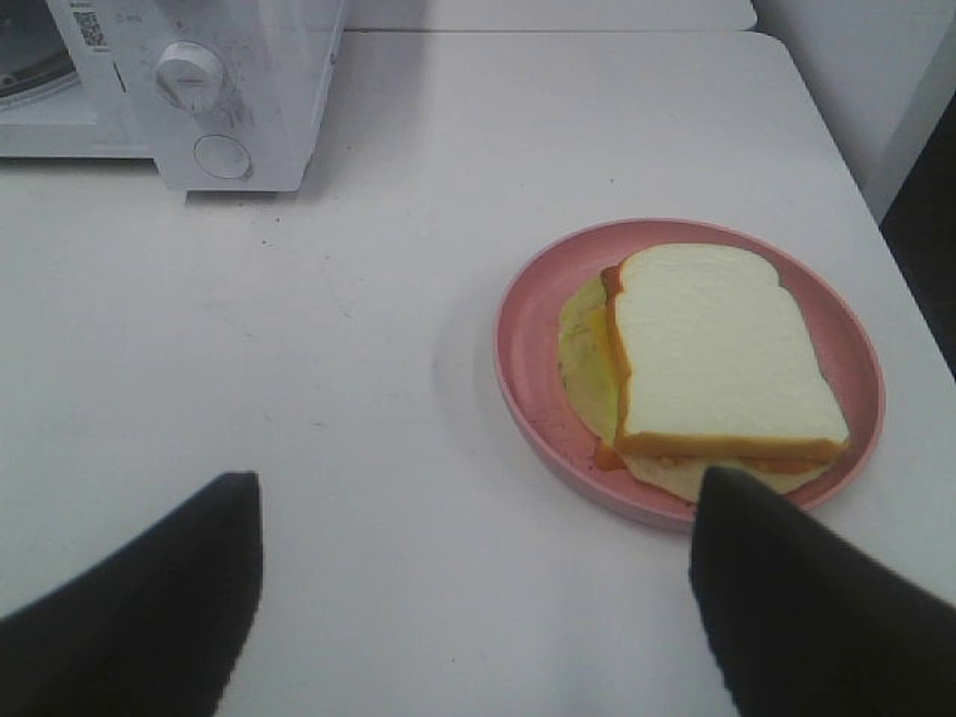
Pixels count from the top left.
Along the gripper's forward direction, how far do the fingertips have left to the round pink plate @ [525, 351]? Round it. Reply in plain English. The approach-axis offset between the TCP and the round pink plate @ [525, 351] is 0.29 m.
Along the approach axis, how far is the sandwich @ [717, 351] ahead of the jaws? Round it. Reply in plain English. Along the tool axis, the sandwich @ [717, 351] sits beyond the tool tip by 0.24 m.
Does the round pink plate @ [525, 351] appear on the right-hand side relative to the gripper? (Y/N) Y.
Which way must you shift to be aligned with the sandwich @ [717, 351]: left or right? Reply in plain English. To center on the sandwich @ [717, 351], the arm must translate right.
